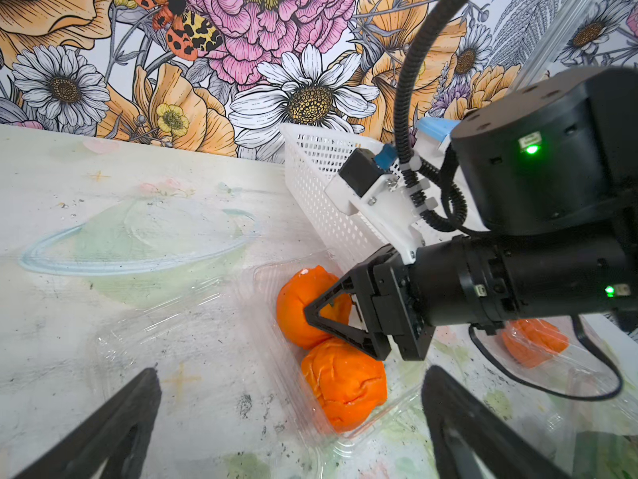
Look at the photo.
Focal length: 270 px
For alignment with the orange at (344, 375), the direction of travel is right.
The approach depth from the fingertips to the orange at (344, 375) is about 78 mm.
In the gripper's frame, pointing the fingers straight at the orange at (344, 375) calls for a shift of 39 mm right and 100 mm down.
